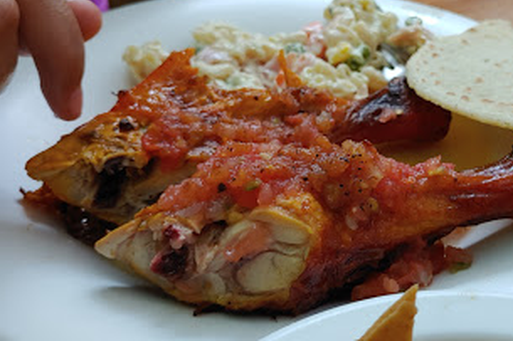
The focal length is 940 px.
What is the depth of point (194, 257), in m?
0.24
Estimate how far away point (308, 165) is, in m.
0.26
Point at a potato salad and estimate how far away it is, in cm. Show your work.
Pixel: (305, 49)
Edge pixels: (126, 62), (429, 36)
Size in the image = sqrt((429 - 126)^2 + (62 - 36)^2) = 304 px
True size: about 12.0 cm
Distance = focal length * true size / size in the image = 940 * 12.0 / 304 = 37.1 cm
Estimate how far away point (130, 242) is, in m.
0.25
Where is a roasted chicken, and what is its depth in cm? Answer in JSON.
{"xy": [328, 217], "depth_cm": 25.2}
